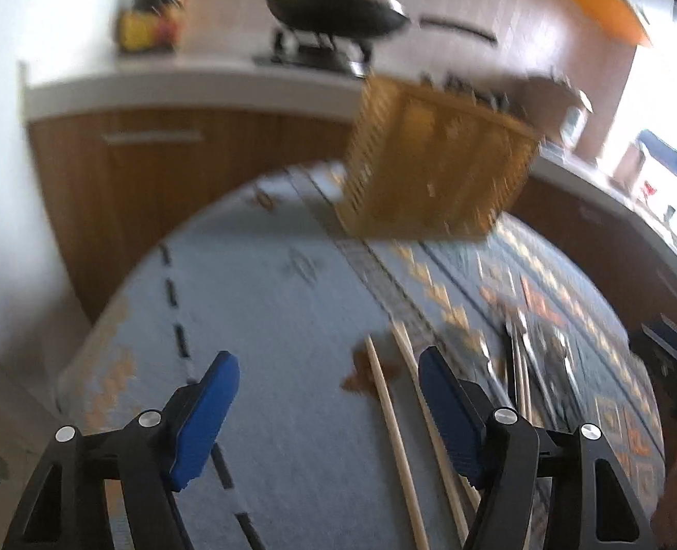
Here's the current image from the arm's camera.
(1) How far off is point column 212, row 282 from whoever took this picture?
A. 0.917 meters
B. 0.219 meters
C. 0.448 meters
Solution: B.
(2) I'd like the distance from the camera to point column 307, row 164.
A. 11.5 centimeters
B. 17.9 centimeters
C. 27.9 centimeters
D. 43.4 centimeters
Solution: D.
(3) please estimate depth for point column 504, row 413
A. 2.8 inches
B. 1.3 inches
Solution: A.
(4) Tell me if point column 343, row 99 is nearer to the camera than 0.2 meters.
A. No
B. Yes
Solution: A.
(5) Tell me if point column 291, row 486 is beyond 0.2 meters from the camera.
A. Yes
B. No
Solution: B.
